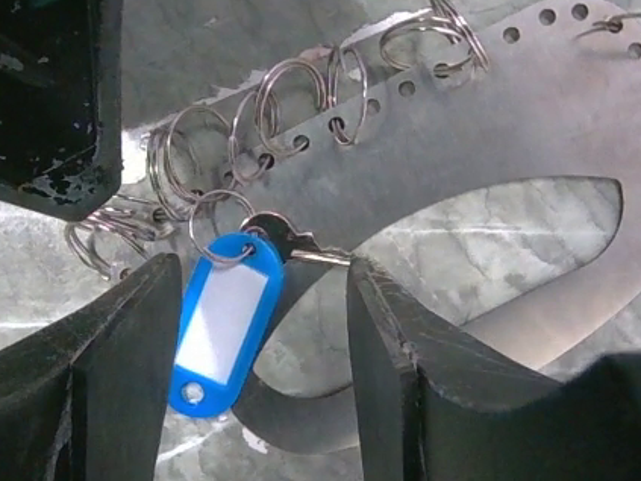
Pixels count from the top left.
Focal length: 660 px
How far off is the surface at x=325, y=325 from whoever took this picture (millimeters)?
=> 170
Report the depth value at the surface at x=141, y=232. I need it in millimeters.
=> 168
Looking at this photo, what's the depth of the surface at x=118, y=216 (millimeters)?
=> 167
